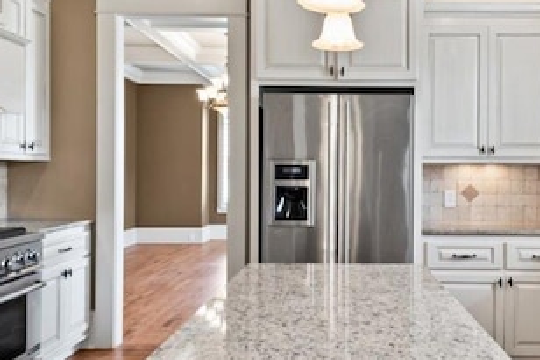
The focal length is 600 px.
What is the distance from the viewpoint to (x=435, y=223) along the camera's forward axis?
399 centimetres

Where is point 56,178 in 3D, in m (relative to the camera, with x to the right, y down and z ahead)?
(-1.46, -0.01, 4.34)

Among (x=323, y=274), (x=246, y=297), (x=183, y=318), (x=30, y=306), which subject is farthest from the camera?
(x=183, y=318)

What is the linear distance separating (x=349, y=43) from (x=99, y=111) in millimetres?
2305

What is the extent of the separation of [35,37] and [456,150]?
2.84m

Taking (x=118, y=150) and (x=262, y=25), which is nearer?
(x=262, y=25)

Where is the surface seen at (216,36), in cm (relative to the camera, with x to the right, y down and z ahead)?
(-66, -184, 779)

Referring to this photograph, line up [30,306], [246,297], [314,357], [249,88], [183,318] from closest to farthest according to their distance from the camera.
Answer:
[314,357], [246,297], [30,306], [249,88], [183,318]

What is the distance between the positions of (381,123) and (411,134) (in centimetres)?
19

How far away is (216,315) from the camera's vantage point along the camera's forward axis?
1454mm

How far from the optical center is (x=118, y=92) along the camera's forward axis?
429 centimetres

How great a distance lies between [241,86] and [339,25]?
1645 mm

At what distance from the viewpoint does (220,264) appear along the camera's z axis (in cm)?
807

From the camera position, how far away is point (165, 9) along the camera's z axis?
13.8ft

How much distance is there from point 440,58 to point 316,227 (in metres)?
1.36

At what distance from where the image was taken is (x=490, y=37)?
369 centimetres

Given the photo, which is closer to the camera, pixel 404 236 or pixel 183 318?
pixel 404 236

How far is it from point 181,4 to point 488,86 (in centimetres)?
214

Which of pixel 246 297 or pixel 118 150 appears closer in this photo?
pixel 246 297

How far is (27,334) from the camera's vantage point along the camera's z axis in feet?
10.8

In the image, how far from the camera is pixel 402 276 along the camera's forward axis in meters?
1.94

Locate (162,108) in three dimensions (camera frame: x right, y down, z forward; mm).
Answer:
(-1739, -1185, 10119)

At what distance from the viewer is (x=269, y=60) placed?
359cm
